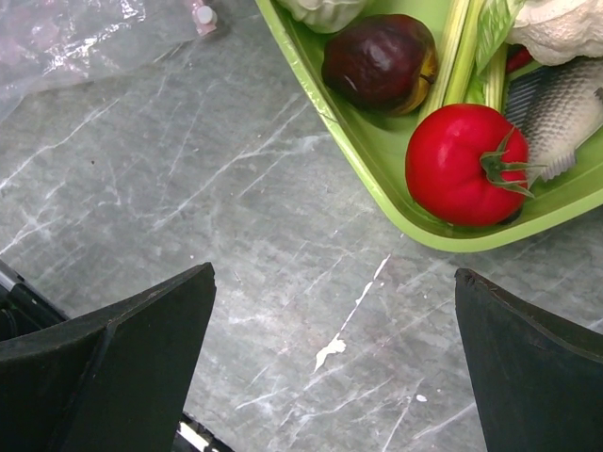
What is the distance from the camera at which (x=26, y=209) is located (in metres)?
0.441

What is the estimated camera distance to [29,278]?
434 millimetres

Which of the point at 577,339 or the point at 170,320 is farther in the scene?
the point at 170,320

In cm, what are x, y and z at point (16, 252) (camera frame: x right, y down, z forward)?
(-28.4, 2.7, 44.1)

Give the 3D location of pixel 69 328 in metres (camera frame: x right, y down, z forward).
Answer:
(-0.050, 0.022, 0.095)

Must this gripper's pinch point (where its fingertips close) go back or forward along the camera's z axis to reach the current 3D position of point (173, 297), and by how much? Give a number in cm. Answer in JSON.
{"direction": "back", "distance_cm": 2.8}

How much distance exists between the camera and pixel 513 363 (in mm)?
90

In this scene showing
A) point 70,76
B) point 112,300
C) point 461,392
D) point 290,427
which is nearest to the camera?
point 461,392

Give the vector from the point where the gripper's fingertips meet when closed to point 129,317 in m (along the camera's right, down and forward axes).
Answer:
(-0.050, 0.003, -0.050)

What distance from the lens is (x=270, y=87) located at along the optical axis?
0.376 meters

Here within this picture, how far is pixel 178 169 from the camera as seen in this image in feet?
1.299

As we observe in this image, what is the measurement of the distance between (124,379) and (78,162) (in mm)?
389

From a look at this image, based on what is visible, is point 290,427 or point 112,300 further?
point 112,300

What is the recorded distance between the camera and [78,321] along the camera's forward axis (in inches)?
3.90

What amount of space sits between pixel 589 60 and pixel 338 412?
32.8 cm

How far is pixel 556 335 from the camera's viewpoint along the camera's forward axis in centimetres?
7.9

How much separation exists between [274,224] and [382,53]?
16.8 cm

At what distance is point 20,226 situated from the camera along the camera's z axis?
441mm

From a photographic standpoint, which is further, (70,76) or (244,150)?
(70,76)

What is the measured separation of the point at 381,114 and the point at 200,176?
6.97 inches

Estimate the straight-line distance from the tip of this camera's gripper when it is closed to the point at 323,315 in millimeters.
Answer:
208

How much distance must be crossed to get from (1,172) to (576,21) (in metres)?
0.523

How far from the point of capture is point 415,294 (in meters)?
0.328

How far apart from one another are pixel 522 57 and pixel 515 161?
11.7 centimetres

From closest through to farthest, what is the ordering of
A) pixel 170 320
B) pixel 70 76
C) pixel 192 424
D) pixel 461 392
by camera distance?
1. pixel 170 320
2. pixel 461 392
3. pixel 192 424
4. pixel 70 76

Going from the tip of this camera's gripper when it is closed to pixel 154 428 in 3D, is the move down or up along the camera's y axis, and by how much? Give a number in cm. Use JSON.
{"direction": "down", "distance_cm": 3.4}

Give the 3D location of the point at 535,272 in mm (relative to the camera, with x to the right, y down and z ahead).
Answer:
(184, 37, 303)
